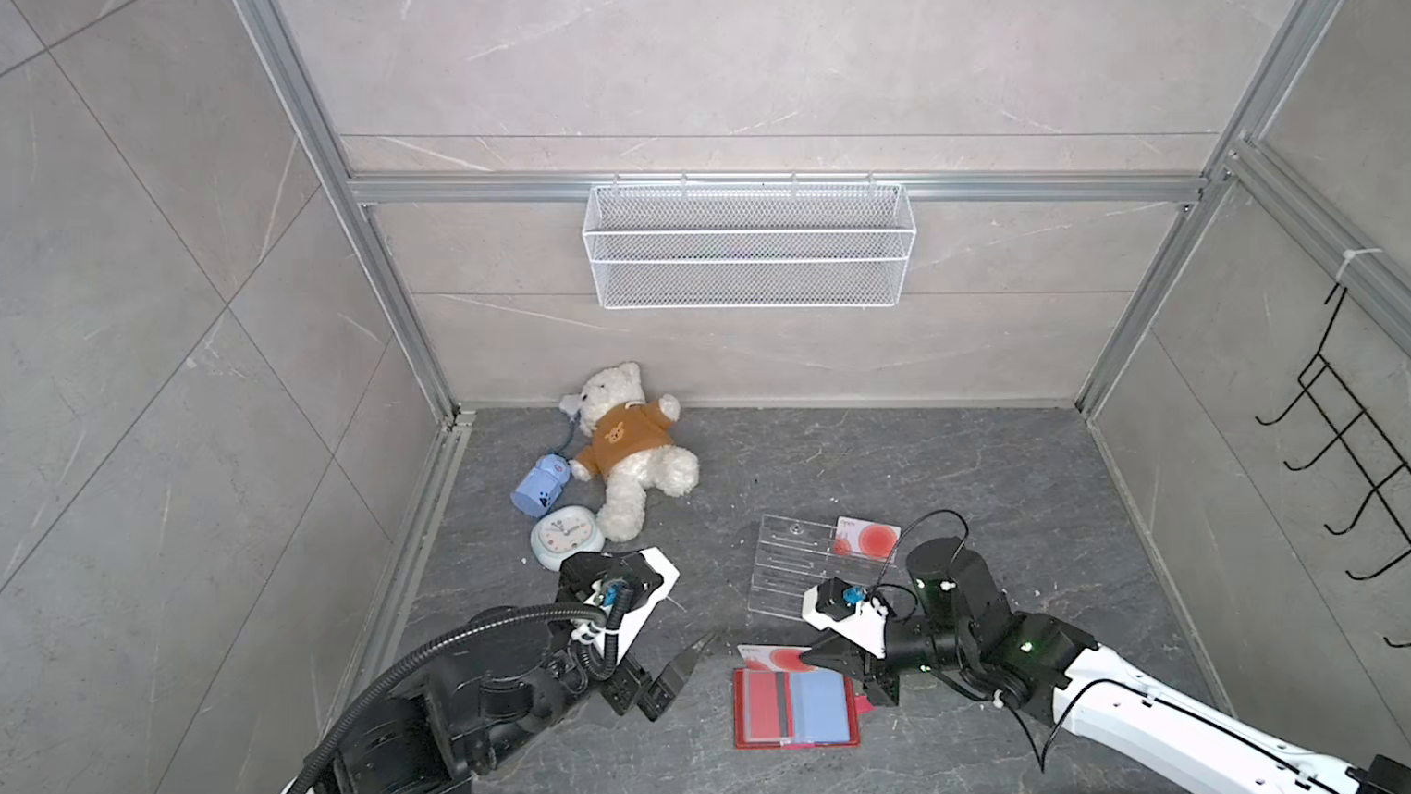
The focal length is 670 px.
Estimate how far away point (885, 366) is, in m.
1.202
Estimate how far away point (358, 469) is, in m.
0.957
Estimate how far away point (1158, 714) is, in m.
0.498
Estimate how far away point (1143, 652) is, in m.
0.936
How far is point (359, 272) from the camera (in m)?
0.999
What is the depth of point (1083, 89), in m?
0.858
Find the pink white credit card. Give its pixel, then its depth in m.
(852, 537), 0.937 m
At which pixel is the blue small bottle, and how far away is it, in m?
(537, 492), 1.046 m
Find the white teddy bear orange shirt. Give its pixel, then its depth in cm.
(627, 440), 107.2 cm
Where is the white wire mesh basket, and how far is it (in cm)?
(692, 254), 90.2 cm
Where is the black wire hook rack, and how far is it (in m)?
(1355, 425), 0.739 m
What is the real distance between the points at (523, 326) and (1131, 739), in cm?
98.9
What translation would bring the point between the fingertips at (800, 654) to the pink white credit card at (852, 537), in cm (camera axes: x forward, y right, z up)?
19.6, 9.1, 10.8
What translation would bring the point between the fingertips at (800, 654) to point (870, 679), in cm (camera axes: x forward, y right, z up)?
-9.6, 5.8, 0.3
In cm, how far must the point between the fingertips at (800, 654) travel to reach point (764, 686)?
18.3
